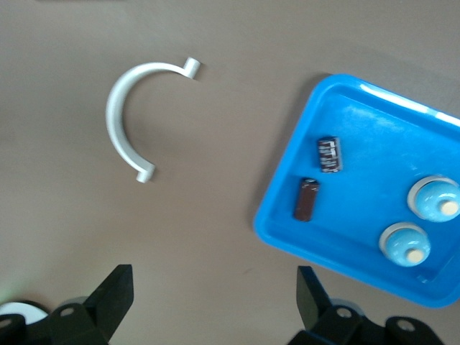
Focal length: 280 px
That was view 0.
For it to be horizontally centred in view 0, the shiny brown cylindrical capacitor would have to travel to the left.
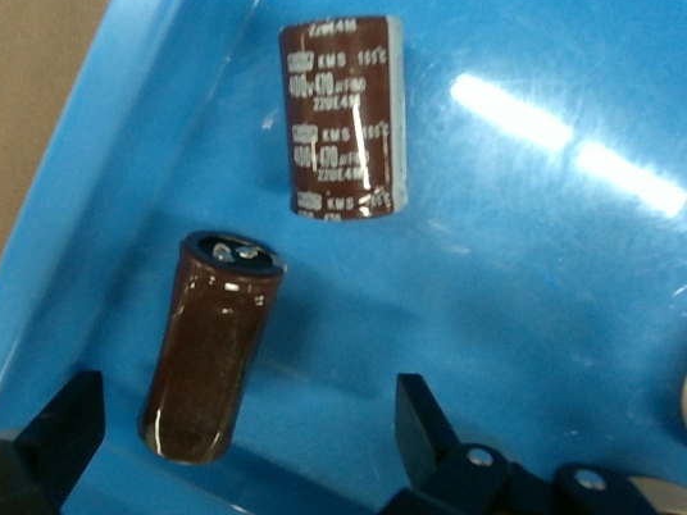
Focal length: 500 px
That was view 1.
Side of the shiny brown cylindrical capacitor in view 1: left.
